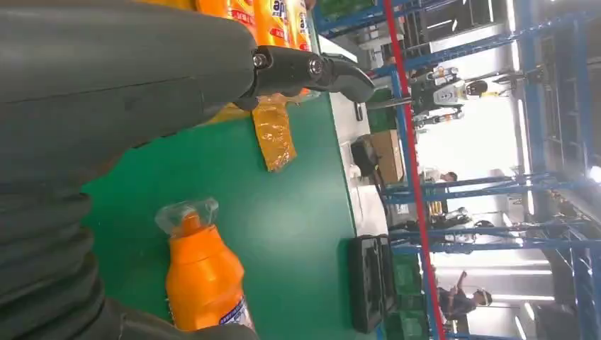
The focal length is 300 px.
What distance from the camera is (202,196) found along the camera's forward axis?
370 millimetres

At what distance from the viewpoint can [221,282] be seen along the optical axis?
28.4 cm

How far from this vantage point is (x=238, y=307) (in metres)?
0.305

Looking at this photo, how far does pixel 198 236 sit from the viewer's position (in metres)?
0.284

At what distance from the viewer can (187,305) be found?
0.274m

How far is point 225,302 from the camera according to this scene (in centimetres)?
28.8

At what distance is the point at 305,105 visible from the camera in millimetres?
711

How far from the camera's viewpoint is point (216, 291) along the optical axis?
28.0 centimetres
